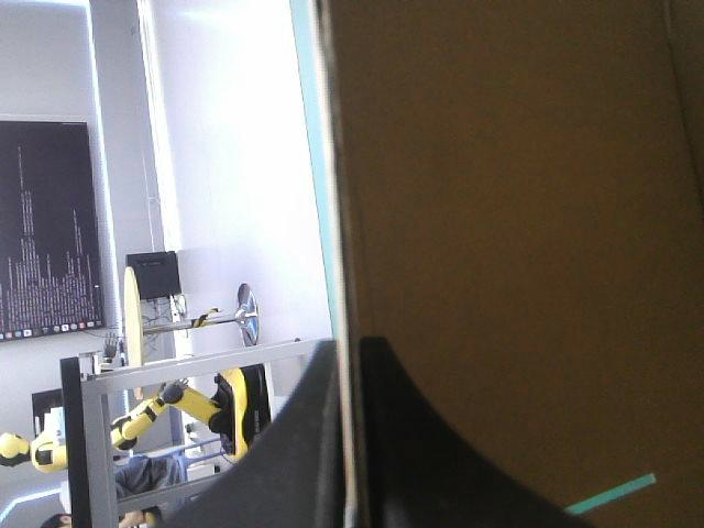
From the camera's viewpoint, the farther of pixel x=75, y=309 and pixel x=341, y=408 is pixel x=75, y=309.
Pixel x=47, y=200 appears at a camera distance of 3.27 m.
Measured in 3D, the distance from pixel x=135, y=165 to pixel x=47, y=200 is 0.54 m.
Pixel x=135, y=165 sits 3.50 m from the camera.
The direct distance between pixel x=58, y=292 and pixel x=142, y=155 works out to 0.97 m.
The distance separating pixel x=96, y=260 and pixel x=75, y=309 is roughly 0.31 m.
